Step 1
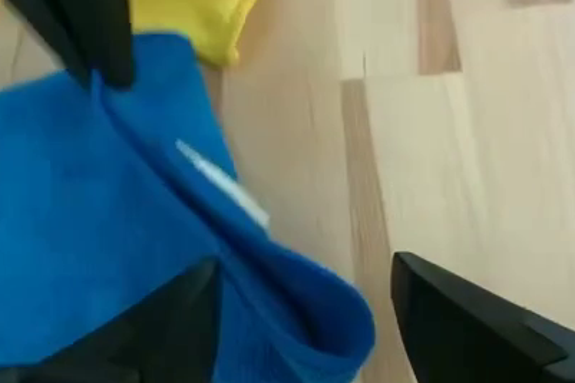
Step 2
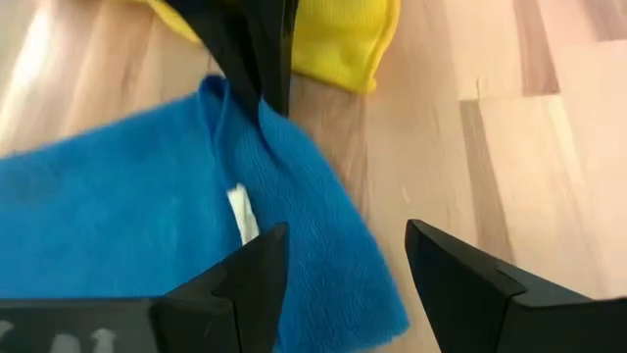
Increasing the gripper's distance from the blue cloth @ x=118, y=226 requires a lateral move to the right.
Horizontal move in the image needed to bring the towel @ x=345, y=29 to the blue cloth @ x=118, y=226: left.
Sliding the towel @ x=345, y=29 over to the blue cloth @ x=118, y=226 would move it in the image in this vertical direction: down.
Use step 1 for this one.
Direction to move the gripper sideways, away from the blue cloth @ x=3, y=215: right.
